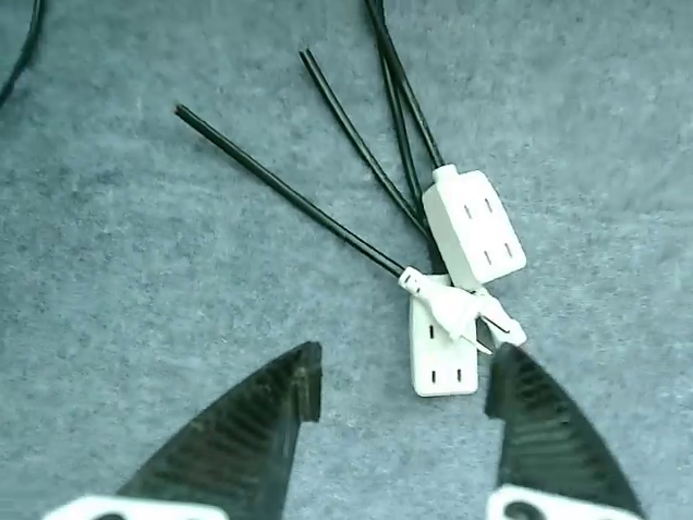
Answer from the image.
**How far is the loose two-prong plug at (454, 309) from where the picture was taken in centimetres? Format: JSON**
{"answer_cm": 21.7}

**How much distance lies between the spot at (592, 81) and the loose two-prong plug at (454, 309), point to point in centimetres? Format: JSON**
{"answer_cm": 12.9}

**How far is the spot at (592, 81) from where the picture was taken in centimetres? Format: JSON**
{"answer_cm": 23.4}

**Give me the direct distance from the spot at (174, 426) to the spot at (36, 478). [centimetres] Format: JSON**
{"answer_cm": 7.9}

**How far from the spot at (186, 362) is the spot at (140, 339) in centimetres? Format: JSON**
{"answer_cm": 2.6}

**If I'm looking through this camera, how far away is the spot at (140, 339) in centimetres? Format: JSON**
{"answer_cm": 25.1}

**distance camera the spot at (186, 362)
[centimetres] Format: JSON**
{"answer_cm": 25.2}

